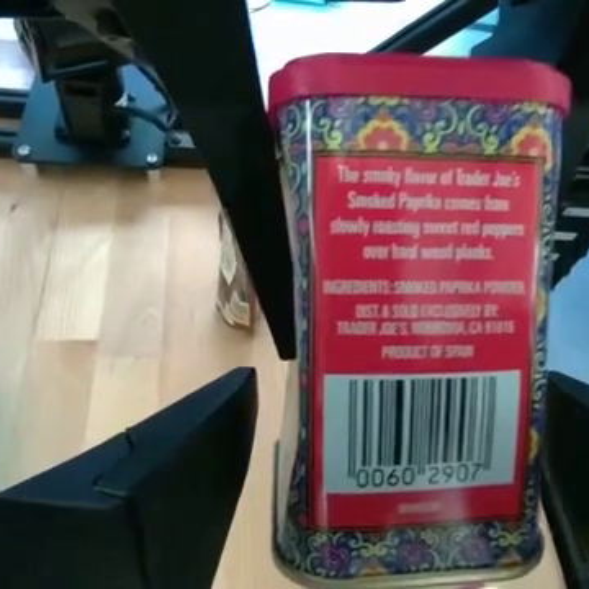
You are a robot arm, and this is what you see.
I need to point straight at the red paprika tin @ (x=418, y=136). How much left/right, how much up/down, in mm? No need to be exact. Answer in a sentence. Shift 0 mm right and 51 mm up.
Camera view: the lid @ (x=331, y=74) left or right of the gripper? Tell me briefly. From what I can see, left.
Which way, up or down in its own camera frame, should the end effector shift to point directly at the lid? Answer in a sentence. Go up to aim at the lid.
